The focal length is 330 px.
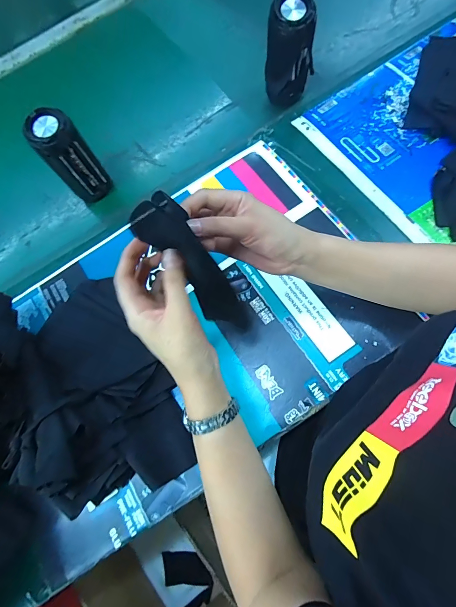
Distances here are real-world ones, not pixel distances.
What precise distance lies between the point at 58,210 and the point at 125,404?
0.37m

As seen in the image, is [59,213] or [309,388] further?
[59,213]

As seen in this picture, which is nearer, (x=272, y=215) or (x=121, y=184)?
(x=272, y=215)

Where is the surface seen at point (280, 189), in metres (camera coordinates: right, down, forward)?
(0.081, -0.176, 0.496)

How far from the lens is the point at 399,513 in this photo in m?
0.18

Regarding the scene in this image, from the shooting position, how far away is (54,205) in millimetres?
559

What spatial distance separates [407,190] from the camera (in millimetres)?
466

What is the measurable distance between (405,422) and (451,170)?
408mm

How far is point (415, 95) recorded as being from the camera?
0.49 metres

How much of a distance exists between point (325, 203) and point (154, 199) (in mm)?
289

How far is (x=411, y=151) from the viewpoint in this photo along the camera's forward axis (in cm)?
48.4

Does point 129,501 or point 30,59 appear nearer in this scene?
point 129,501

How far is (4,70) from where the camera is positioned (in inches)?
26.04

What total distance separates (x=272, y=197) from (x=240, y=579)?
45.6cm

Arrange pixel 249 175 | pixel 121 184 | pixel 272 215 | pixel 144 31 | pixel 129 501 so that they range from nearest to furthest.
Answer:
pixel 272 215 → pixel 129 501 → pixel 249 175 → pixel 121 184 → pixel 144 31

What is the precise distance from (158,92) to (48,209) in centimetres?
29.9

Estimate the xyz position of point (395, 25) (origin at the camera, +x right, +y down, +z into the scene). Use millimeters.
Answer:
(296, -492, 566)

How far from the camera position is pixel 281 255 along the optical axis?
32.8 centimetres

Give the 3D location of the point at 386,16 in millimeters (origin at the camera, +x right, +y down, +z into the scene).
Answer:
(288, -523, 583)

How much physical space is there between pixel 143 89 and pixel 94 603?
1107 millimetres

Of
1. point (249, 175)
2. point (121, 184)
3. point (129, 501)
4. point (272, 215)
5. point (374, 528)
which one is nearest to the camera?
point (374, 528)

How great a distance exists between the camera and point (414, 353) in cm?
27.7

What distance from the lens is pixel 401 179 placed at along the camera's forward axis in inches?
18.57
